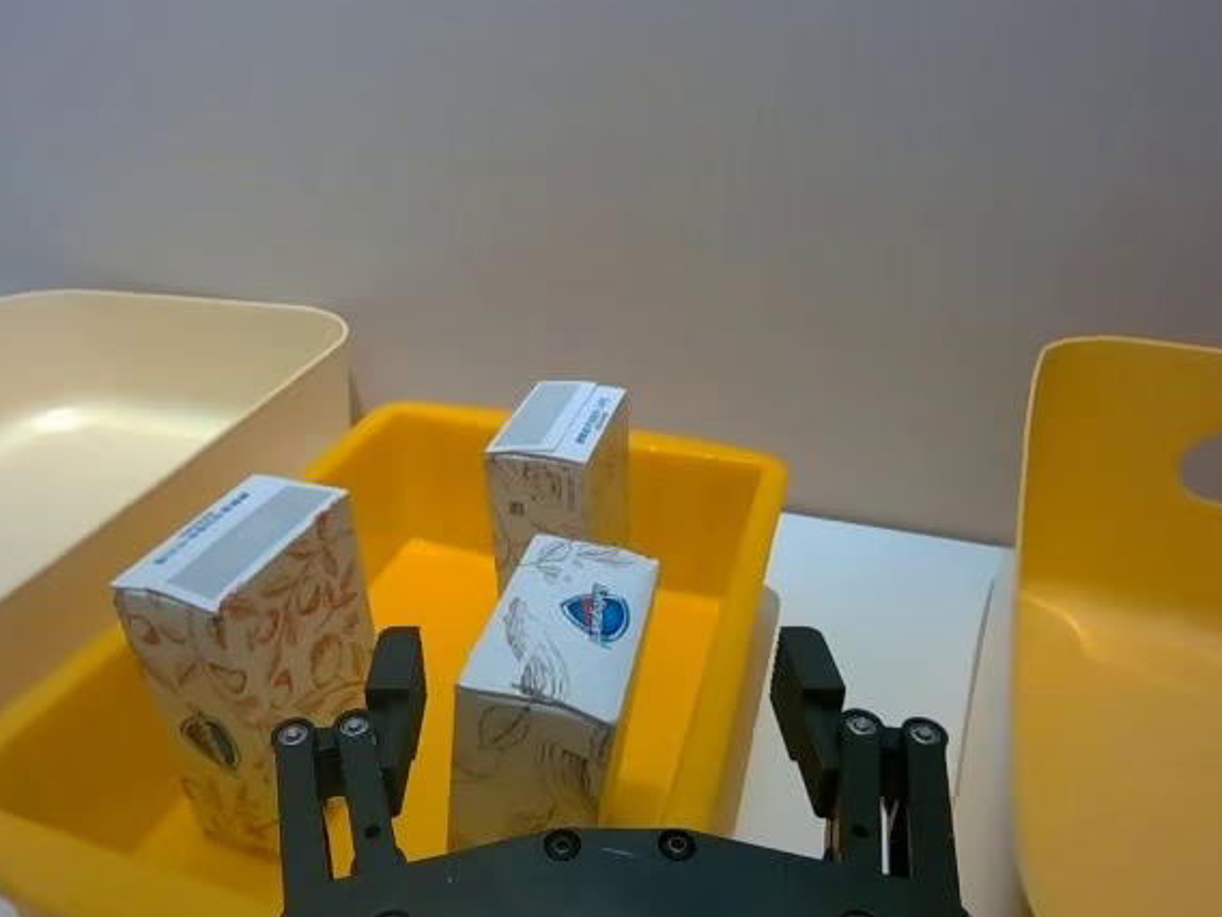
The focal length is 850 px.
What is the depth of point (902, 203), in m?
0.35
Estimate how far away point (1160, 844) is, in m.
0.27
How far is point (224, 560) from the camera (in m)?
0.22
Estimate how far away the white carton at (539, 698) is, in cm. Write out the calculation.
Actual size: about 3.5 cm
Edges: (458, 681), (624, 716)
Size in pixels = sqrt((624 - 458)^2 + (716 - 681)^2) = 170 px
Distance from the camera = focal length * actual size / size in pixels = 850 * 3.5 / 170 = 17.5 cm
